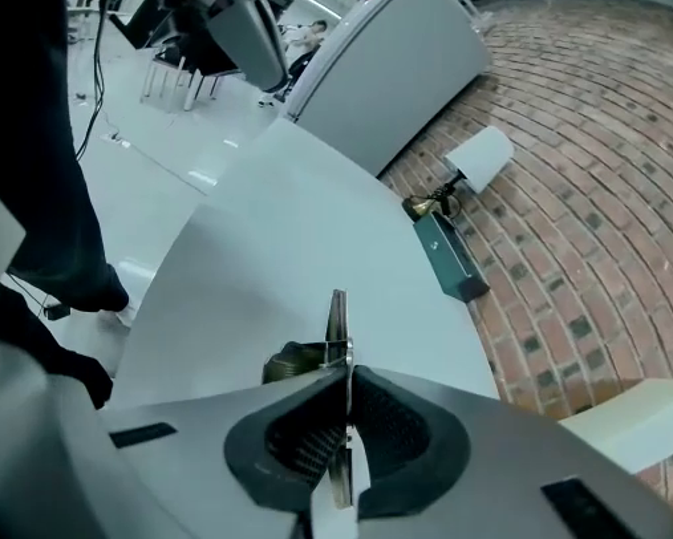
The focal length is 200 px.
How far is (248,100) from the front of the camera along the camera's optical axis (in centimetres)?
251.7

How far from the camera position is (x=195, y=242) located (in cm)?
16.1

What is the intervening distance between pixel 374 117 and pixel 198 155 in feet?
4.711

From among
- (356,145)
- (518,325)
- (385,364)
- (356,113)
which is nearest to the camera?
(385,364)

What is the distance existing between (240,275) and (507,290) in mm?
580

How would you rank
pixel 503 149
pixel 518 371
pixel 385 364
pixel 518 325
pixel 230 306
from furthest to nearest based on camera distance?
pixel 503 149 > pixel 518 325 > pixel 518 371 > pixel 385 364 > pixel 230 306

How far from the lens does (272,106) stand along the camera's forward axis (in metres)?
2.799

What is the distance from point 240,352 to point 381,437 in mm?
111

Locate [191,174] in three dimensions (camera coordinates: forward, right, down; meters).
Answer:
(1.209, -1.053, -0.676)

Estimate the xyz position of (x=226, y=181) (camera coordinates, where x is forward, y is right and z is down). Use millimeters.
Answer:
(225, -139, -110)

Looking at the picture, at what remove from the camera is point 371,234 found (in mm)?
373

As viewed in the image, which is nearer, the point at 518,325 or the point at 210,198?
the point at 210,198

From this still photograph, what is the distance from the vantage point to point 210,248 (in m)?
0.168

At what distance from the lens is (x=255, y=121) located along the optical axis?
220.7cm

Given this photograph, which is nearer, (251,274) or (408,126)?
(251,274)

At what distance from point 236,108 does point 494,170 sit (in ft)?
10.397

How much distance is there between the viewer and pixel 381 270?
322 millimetres

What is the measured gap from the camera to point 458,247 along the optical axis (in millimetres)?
498

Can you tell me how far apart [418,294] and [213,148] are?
6.661 feet

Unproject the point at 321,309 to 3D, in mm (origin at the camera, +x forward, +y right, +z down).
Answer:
(205, -15, 42)

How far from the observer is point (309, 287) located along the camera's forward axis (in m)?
0.213

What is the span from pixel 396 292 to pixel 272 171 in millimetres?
277

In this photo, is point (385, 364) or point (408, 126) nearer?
point (385, 364)
